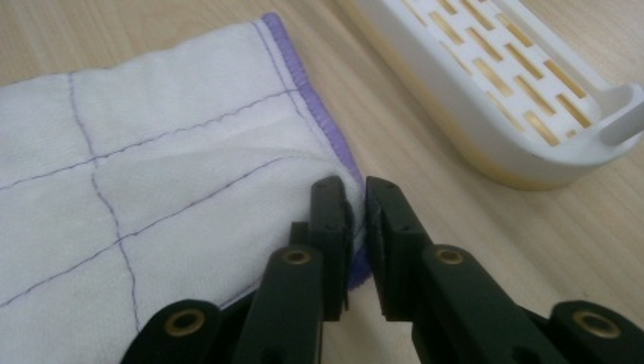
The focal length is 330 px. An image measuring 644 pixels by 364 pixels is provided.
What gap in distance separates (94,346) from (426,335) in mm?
82

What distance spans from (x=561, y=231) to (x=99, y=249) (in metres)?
0.16

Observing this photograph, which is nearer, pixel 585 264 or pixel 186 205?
pixel 186 205

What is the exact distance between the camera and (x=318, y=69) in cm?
15.5

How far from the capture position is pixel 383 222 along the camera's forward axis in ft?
0.26

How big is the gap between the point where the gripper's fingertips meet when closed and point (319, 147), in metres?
0.02

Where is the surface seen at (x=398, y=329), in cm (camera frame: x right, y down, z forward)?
(2.6, 5.1, 11.3)

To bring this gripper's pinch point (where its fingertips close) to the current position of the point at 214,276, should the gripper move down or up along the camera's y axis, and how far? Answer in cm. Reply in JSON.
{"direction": "down", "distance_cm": 2.0}

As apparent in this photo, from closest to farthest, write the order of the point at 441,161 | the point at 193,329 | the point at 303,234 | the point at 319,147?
the point at 193,329
the point at 303,234
the point at 319,147
the point at 441,161

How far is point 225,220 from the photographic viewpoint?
0.325 feet

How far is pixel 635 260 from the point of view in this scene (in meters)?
0.12

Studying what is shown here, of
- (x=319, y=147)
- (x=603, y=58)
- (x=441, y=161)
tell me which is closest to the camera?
(x=319, y=147)

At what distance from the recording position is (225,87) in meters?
0.13

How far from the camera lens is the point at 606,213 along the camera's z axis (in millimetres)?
130

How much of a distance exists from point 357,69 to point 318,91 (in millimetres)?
23

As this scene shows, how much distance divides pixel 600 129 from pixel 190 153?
0.465 ft

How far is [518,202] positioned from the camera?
0.431ft

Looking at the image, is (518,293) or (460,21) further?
(460,21)

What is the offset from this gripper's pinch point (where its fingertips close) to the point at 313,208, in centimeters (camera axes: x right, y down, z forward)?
(-1.1, 0.0, -3.0)

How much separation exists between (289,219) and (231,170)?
0.085 feet

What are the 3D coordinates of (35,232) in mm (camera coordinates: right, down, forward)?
(-85, 15, 97)

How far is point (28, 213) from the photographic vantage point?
10.0cm

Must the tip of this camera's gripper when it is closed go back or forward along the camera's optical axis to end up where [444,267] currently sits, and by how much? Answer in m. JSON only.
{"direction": "back", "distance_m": 0.049}

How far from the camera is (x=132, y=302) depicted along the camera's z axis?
0.09m

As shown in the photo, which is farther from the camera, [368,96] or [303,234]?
[368,96]

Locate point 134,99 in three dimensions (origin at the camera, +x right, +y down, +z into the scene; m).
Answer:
(-0.072, -0.032, 0.127)

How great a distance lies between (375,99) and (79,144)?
116 millimetres
